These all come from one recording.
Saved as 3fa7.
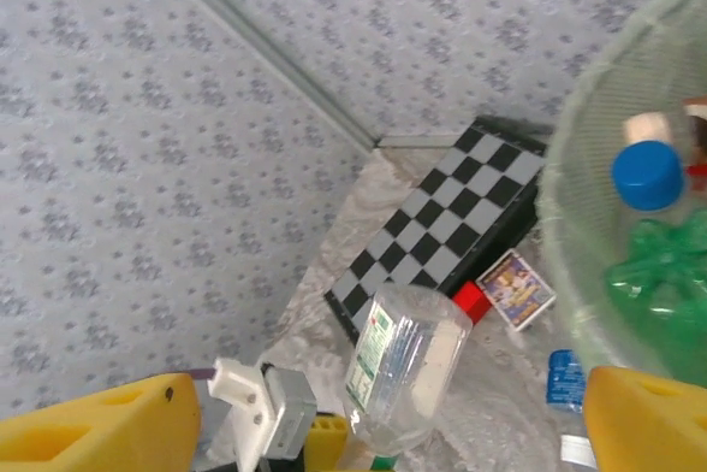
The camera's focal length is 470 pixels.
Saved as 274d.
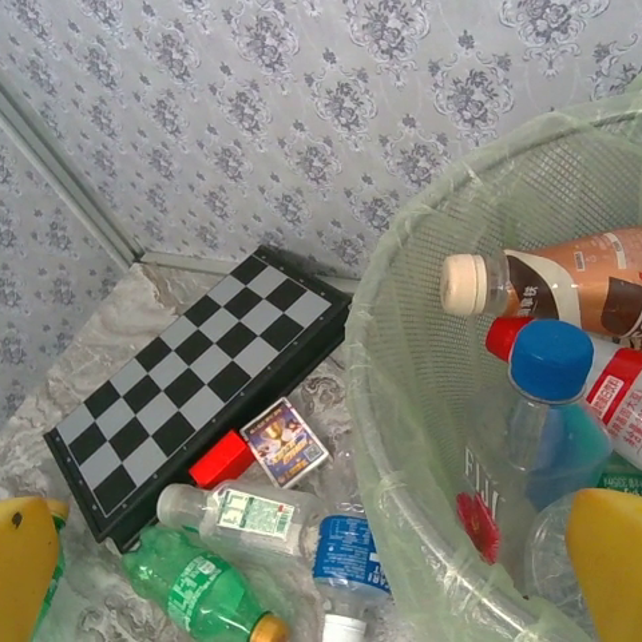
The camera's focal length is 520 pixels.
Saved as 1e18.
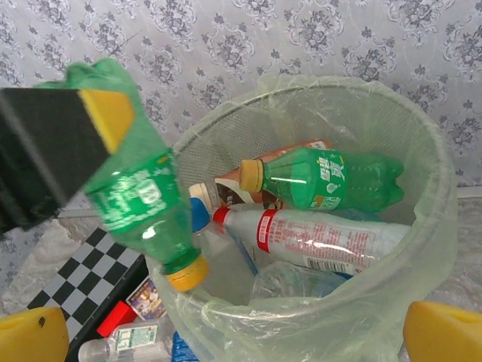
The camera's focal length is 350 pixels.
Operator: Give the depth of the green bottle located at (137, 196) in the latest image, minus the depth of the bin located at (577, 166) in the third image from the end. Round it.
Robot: -5 cm.
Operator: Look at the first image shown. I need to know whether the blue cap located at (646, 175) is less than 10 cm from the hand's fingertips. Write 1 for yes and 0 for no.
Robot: 0
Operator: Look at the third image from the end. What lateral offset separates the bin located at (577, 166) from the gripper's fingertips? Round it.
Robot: 10 cm right.
